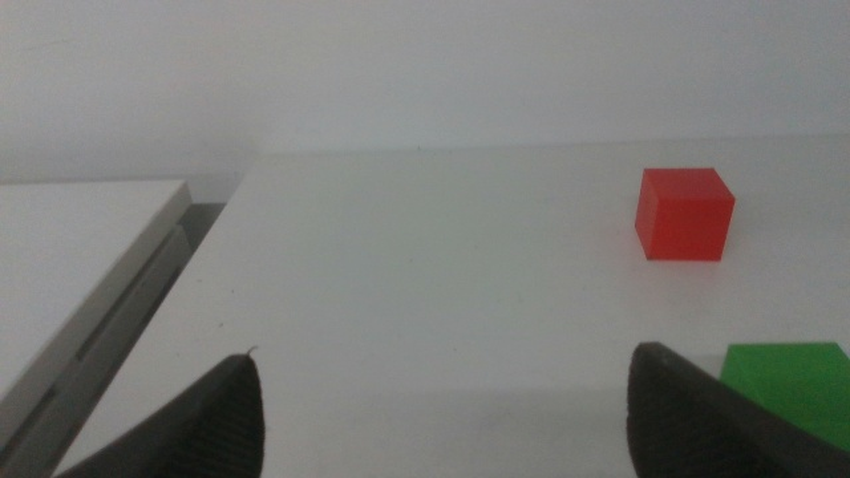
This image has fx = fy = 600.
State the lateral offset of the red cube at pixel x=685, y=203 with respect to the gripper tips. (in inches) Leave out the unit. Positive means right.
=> +6.8
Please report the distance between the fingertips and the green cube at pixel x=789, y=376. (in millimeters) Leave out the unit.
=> 209
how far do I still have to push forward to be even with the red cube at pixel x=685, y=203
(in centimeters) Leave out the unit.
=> 28.8
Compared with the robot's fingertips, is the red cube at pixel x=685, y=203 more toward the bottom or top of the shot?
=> top
